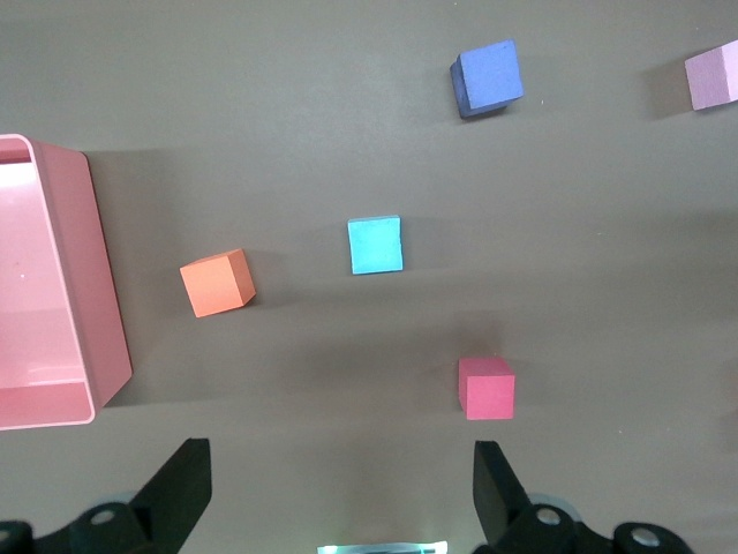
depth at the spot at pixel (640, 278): 0.581 m
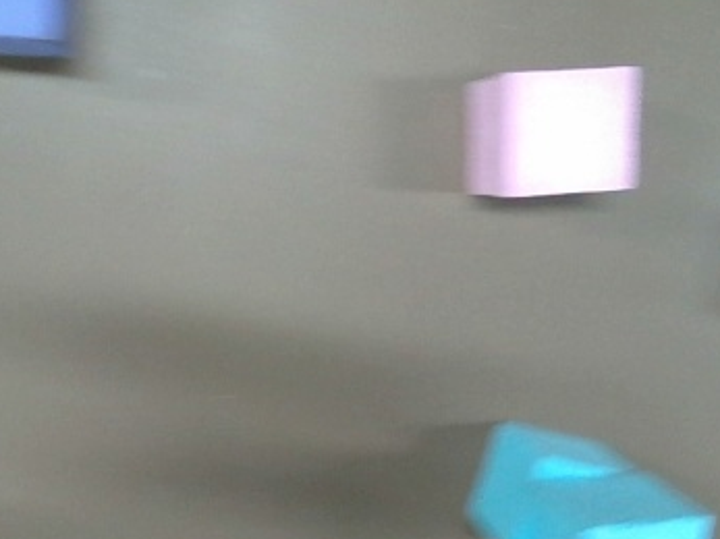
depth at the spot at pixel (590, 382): 0.491 m
